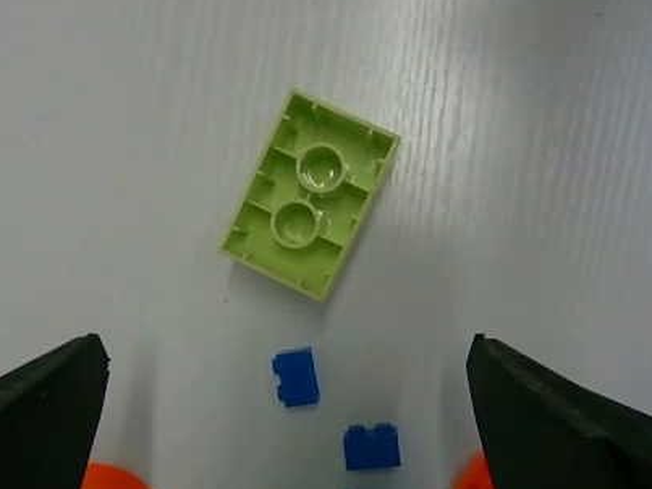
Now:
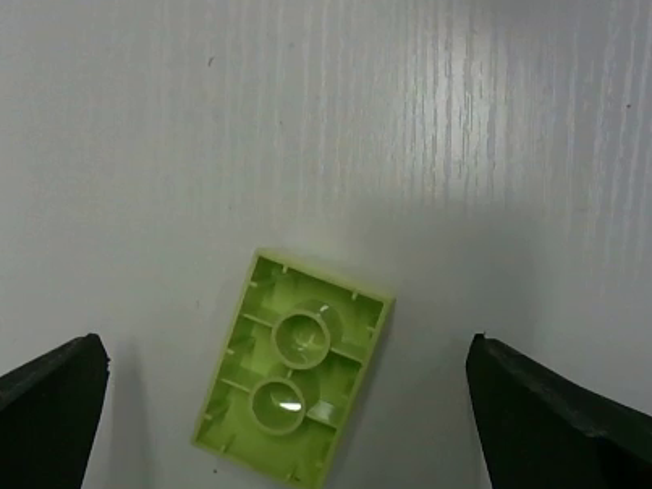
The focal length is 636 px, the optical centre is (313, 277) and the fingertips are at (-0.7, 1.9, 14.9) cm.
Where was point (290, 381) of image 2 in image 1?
[308, 202]
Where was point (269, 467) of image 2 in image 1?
[282, 274]
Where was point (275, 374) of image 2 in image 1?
[296, 197]
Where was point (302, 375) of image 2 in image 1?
[318, 200]
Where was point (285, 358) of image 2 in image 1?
[306, 183]
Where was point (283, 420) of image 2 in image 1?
[298, 238]
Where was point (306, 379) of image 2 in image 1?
[320, 206]
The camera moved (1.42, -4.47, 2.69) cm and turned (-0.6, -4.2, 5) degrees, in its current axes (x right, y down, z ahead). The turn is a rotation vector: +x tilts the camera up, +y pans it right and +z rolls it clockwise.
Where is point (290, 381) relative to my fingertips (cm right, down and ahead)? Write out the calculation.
Match in image 1: (308, 202)
Lens distortion: small
Corrected for the turn = (308, 202) rotated by (0.6, 4.2, -5) degrees = (348, 194)
Parallax in y = 194 − 381 = -187 px
Pixels from centre = 194 − 277 = -83 px
Depth = (focal length × move down − pixels from centre × move ahead) / parallax = (636 × (-4.47) − (-83) × 2.69) / (-187) = (-2842.92 − (-223.27)) / (-187) = -2619.65 / (-187) = 14.0 cm
Right of the camera = (x − centre x) × depth / focal length = (290 − 313) × 14.0 / 636 = -0.5 cm
Down from the camera = (y − centre y) × depth / focal length = (381 − 277) × 14.0 / 636 = 2.3 cm
From the fingertips = (right, down, depth) − fingertips = (-0.5, 2.3, 14.0) − (-0.7, 1.9, 14.9) = (0.2, 0.4, -0.9) cm
Would closing now pinch that exact spot? yes
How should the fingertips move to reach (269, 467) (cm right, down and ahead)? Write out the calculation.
Match in image 1: (282, 274)
Lens distortion: small
Corrected for the turn = (282, 274) rotated by (0.6, 4.2, -5) degrees = (328, 268)
Parallax in y = 268 − 467 = -199 px
Pixels from centre = 268 − 277 = -9 px
Depth = (focal length × move down − pixels from centre × move ahead) / parallax = (636 × (-4.47) − (-9) × 2.69) / (-199) = (-2842.92 − (-24.21)) / (-199) = -2818.71 / (-199) = 14.2 cm
Right of the camera = (x − centre x) × depth / focal length = (269 − 313) × 14.2 / 636 = -1.0 cm
Down from the camera = (y − centre y) × depth / focal length = (467 − 277) × 14.2 / 636 = 4.2 cm
From the fingertips = (right, down, depth) − fingertips = (-1.0, 4.2, 14.2) − (-0.7, 1.9, 14.9) = (-0.3, 2.3, -0.7) cm
Would closing now pinch that exact spot? yes
